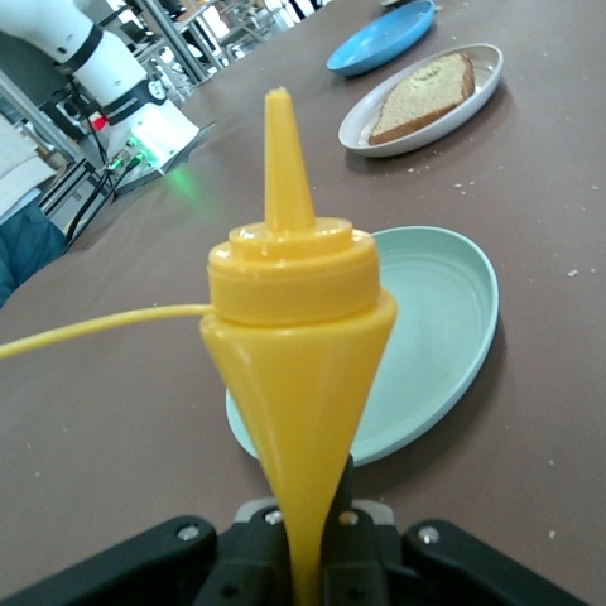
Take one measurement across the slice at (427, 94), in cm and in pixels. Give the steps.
Physical size ≈ 12.0 cm
Endpoints: (375, 126), (471, 68)
Size in pixels = sqrt((471 - 375)^2 + (126 - 68)^2) = 112 px
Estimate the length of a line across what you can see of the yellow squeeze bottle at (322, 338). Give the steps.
Physical size ≈ 4.0 cm
Endpoints: (221, 373), (396, 313)
Size in pixels = sqrt((396 - 221)^2 + (373 - 313)^2) = 185 px
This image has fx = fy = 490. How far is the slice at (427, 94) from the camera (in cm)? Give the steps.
Distance from the camera = focal length * physical size / size in pixels = 490 * 12.0 / 112 = 52.5 cm
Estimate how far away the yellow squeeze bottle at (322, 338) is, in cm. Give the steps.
Distance from the camera = focal length * physical size / size in pixels = 490 * 4.0 / 185 = 10.6 cm
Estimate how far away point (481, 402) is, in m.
0.265
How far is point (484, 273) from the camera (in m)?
0.301
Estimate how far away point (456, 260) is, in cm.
33.4
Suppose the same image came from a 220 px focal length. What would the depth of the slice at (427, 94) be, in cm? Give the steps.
Distance from the camera = focal length * physical size / size in pixels = 220 * 12.0 / 112 = 23.6 cm
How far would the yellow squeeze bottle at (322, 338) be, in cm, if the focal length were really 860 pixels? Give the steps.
Distance from the camera = focal length * physical size / size in pixels = 860 * 4.0 / 185 = 18.6 cm
